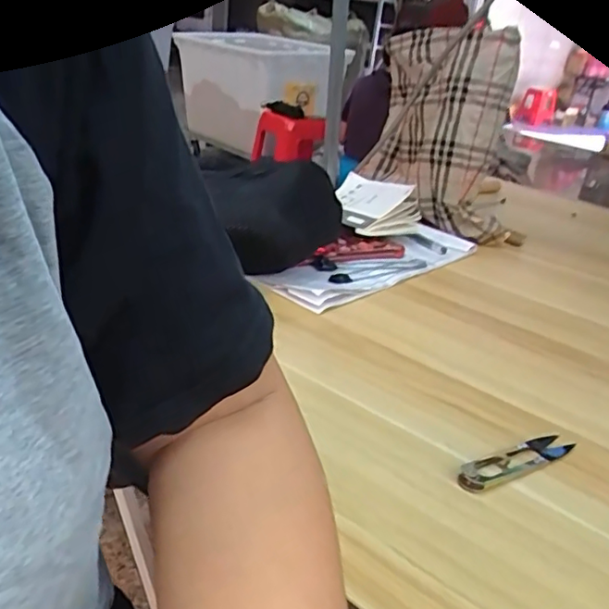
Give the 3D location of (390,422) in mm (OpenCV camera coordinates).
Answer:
(58, 80, 412)

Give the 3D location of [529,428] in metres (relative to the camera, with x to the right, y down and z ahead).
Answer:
(0.156, 0.086, 0.420)

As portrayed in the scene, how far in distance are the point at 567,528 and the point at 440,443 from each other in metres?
0.09

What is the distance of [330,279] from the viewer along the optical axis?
1.981 feet

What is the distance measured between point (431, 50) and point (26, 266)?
2.169 ft

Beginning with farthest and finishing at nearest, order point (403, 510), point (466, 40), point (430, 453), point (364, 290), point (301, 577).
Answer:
point (466, 40)
point (364, 290)
point (430, 453)
point (403, 510)
point (301, 577)

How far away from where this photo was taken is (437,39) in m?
0.72

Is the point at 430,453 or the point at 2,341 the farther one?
the point at 430,453

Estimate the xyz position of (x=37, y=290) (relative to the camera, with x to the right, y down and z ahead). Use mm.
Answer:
(-78, -4, 178)

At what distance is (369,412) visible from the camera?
0.42 metres

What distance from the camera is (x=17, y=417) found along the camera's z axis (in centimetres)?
18.5

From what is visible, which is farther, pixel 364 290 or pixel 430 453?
pixel 364 290

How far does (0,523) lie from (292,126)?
8.376 feet

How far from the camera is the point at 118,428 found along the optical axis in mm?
244

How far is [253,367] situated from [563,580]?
199 mm

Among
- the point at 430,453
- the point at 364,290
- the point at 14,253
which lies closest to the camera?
the point at 14,253

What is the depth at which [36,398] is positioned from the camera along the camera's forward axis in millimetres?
188

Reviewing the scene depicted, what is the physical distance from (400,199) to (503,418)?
341mm

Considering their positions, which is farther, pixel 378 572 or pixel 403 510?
pixel 403 510

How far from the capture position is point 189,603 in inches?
8.41

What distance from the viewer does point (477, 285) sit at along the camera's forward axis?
70.3 cm

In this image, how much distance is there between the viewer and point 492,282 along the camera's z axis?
703 millimetres

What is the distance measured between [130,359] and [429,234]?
1.957 feet
